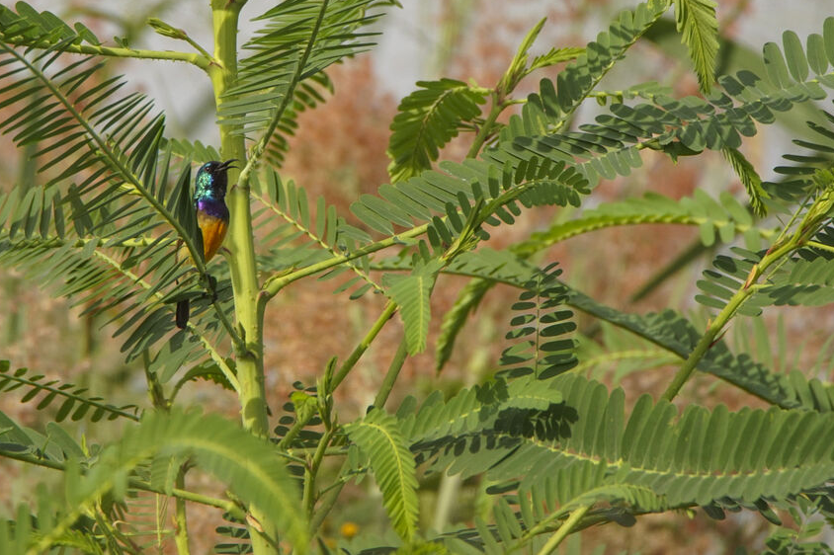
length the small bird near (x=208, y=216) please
approximately 9.8 cm
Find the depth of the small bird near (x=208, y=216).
approximately 85.4 cm
